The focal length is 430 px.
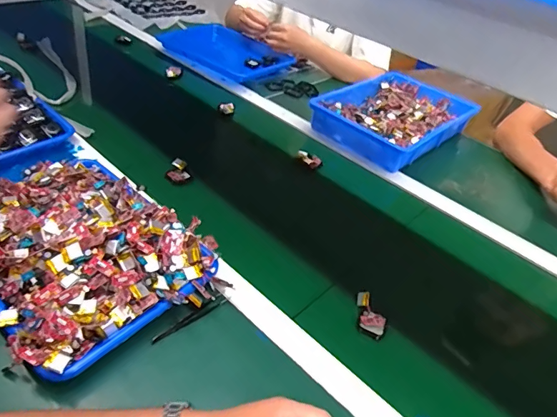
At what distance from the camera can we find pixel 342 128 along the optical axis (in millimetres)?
907

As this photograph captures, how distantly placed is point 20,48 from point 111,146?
51.1 centimetres

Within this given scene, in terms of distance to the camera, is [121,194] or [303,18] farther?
[303,18]

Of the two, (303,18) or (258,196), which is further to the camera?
(258,196)

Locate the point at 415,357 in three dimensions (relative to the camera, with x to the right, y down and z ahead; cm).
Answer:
(17.6, 19.2, 57.0)

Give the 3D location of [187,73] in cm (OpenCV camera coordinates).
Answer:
(-22.3, -33.1, 104.5)

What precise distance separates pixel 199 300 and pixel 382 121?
2.079 ft

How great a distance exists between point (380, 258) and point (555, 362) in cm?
60.0

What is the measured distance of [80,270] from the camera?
0.48 meters

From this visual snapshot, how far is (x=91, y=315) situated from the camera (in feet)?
1.49

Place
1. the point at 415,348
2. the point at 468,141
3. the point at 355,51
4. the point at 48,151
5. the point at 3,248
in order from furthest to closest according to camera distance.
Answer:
the point at 355,51
the point at 468,141
the point at 48,151
the point at 415,348
the point at 3,248

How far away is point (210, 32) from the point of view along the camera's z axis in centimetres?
122.8

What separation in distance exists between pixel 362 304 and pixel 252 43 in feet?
3.07

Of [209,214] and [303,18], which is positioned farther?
[303,18]

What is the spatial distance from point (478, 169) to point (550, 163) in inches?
4.95

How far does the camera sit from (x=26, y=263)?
47.7 centimetres

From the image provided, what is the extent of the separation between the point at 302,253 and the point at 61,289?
1.858 feet

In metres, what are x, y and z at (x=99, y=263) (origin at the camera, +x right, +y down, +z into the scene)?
(-0.207, 0.063, 0.487)

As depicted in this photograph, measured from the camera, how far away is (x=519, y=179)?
924 millimetres

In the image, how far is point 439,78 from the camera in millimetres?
2496

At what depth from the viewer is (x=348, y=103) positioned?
0.99 m

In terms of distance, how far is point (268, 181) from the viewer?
178.0cm

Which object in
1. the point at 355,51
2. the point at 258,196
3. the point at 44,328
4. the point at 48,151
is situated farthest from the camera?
the point at 258,196
